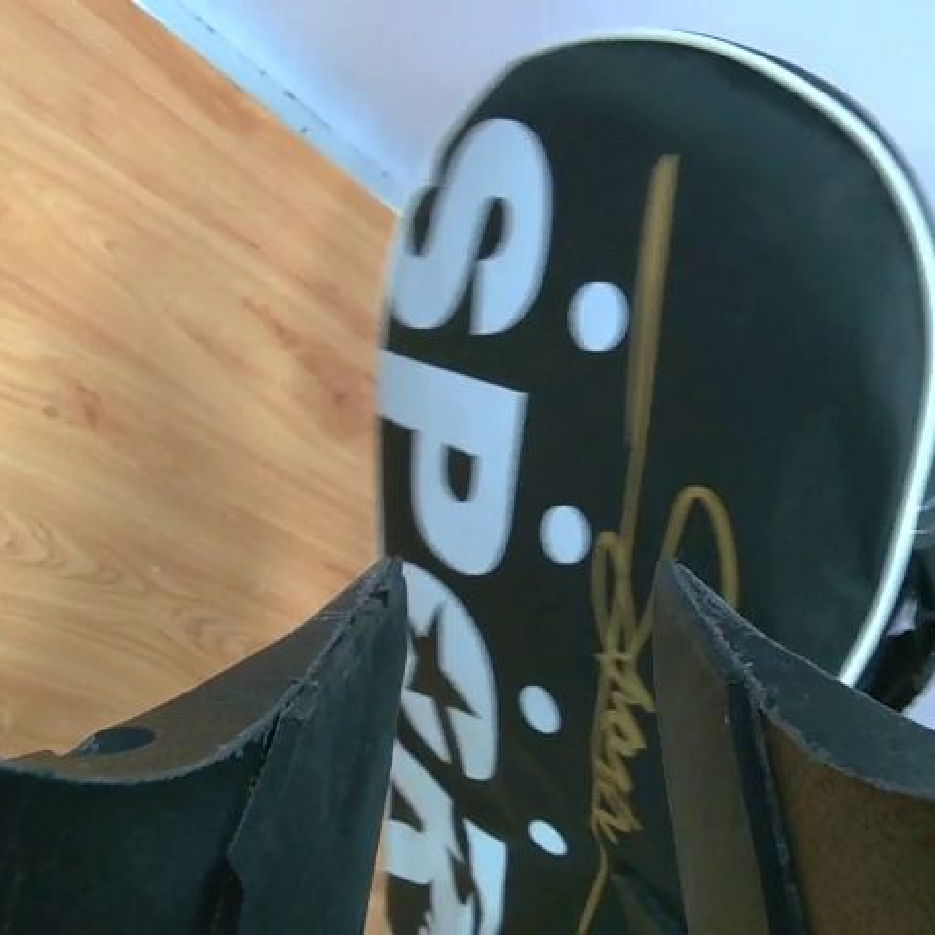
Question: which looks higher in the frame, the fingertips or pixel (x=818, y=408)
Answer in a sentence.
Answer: In the frame, pixel (x=818, y=408) appears higher than the fingertips.

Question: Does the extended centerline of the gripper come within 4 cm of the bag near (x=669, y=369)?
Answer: nope

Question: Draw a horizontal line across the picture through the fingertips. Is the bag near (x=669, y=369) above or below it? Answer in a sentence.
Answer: The bag near (x=669, y=369) appears above the fingertips in the picture.

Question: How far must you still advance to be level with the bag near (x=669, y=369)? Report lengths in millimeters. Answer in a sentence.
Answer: To be level with the bag near (x=669, y=369), the gripper must still advance 95 mm.

